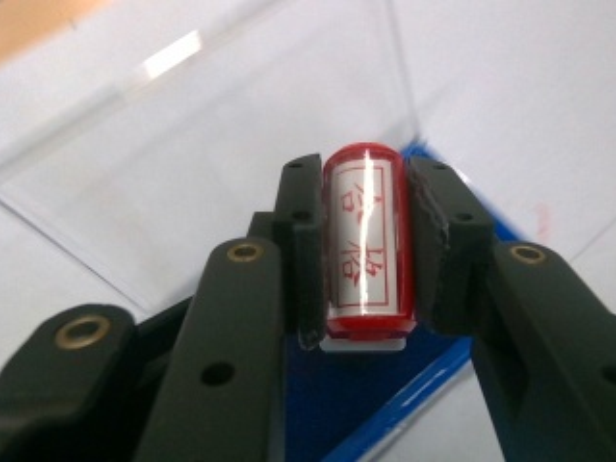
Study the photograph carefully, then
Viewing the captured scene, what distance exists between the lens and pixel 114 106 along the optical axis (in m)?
0.240

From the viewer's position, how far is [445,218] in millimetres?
82

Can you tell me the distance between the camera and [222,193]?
20.9 centimetres

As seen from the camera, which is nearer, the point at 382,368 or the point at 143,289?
the point at 382,368

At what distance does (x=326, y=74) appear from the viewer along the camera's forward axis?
0.228 meters

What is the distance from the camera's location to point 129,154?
22.6 cm

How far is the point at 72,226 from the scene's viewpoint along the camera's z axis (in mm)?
214

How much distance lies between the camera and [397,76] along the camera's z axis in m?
0.221

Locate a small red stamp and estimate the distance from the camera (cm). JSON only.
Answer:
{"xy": [364, 255], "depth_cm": 10.0}

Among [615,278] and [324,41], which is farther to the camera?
[324,41]

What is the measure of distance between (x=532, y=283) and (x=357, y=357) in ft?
0.321

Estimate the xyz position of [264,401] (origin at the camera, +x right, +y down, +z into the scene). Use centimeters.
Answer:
(-0.5, 2.0, 5.1)

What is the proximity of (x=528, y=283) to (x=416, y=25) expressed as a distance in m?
0.207

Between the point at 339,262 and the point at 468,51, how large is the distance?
0.178 m

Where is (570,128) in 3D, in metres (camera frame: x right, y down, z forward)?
(0.128, -0.050, 0.195)

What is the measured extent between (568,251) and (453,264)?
0.402 ft

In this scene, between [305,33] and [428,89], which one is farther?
[305,33]

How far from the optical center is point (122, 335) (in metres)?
0.063
